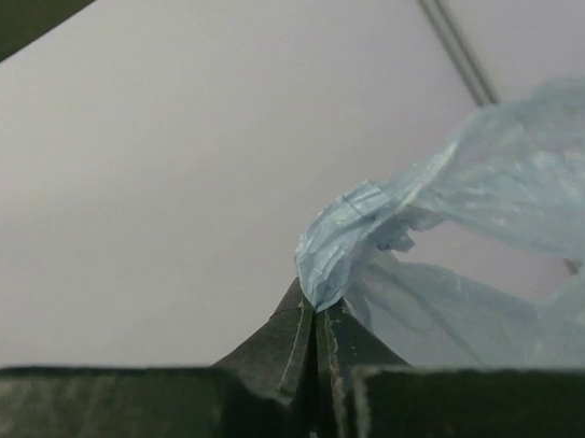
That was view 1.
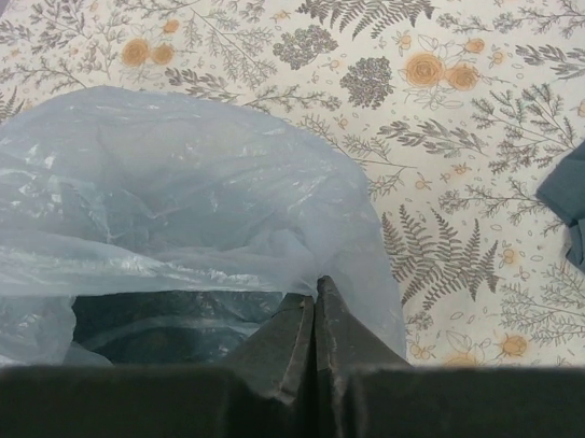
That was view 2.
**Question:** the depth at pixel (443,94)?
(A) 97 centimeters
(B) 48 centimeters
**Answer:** B

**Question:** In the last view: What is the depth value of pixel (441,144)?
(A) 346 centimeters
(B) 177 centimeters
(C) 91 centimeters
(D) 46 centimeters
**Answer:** D

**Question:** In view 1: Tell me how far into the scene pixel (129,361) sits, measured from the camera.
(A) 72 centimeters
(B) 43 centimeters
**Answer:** A

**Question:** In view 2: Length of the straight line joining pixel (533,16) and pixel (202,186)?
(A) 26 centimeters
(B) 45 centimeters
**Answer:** B

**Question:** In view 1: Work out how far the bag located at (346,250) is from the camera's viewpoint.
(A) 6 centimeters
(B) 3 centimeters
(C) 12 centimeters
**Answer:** C

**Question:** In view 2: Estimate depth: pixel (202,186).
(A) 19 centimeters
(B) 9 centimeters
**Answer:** A

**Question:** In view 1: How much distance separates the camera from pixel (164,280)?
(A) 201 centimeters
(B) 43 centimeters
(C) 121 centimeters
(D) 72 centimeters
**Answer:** D

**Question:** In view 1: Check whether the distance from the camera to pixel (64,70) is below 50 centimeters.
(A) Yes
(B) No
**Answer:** B

